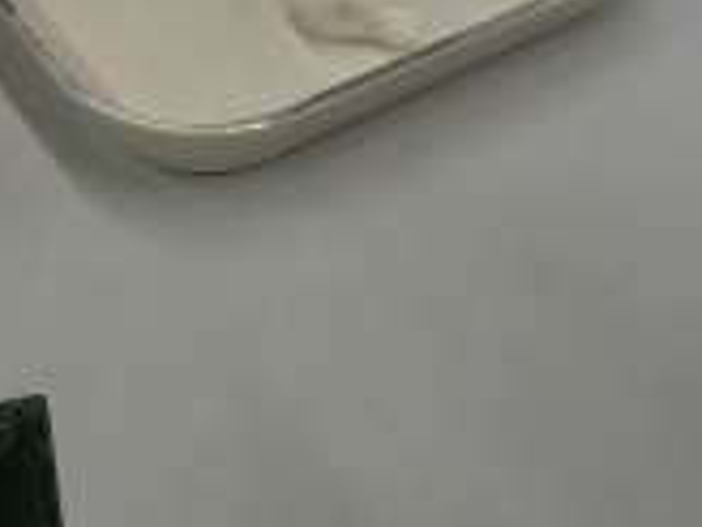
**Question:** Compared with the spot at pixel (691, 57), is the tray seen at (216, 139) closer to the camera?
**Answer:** yes

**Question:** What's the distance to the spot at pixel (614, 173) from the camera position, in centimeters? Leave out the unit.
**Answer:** 20.0

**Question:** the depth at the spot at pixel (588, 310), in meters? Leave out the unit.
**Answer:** 0.177

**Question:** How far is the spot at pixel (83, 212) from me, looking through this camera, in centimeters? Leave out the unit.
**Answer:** 18.0

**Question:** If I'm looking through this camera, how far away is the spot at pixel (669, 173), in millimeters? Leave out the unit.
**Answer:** 201

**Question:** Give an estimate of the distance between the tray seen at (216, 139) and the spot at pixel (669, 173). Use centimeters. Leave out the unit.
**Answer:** 9.8

